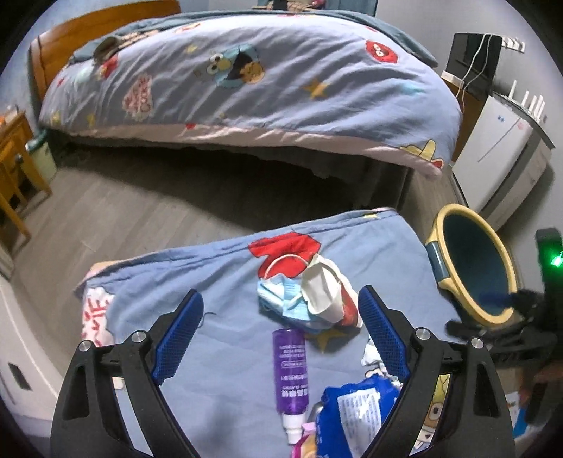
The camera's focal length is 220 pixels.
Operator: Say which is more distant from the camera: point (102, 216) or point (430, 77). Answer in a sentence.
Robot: Checking point (102, 216) against point (430, 77), the farther from the camera turns out to be point (102, 216).
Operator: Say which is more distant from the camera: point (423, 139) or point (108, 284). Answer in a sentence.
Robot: Checking point (423, 139) against point (108, 284), the farther from the camera turns out to be point (423, 139).
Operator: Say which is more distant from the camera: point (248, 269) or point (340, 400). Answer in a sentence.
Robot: Checking point (248, 269) against point (340, 400), the farther from the camera turns out to be point (248, 269).
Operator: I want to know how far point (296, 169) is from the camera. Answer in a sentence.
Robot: The z-distance from the camera to point (296, 169) is 74.7 cm.
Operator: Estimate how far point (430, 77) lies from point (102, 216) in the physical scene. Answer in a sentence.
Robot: Measured in 3D, the distance from point (102, 216) to point (430, 77) is 99.4 cm.
